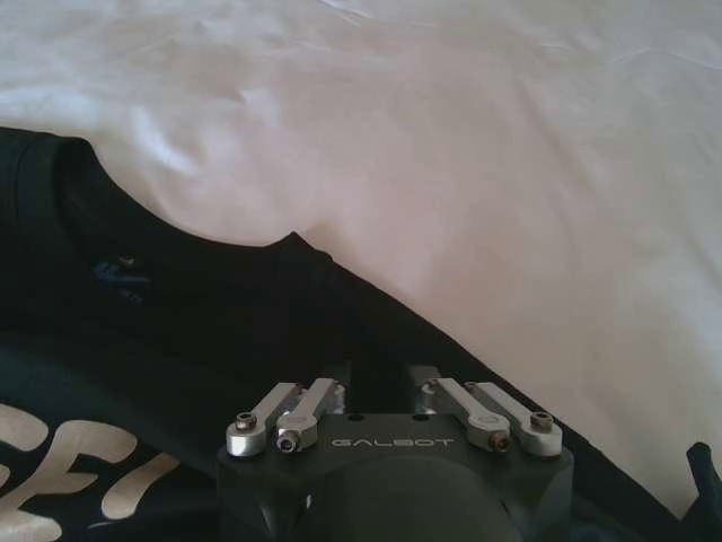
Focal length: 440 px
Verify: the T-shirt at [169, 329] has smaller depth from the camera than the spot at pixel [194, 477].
No
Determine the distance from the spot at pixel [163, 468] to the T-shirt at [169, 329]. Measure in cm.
About 7.2 cm.
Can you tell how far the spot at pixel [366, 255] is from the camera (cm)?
Estimated at 26.9 cm.
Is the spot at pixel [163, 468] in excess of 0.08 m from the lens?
Yes
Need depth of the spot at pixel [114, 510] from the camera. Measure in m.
Its depth is about 0.174 m.
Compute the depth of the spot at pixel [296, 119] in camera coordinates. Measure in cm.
Roughly 33.9 cm from the viewpoint.
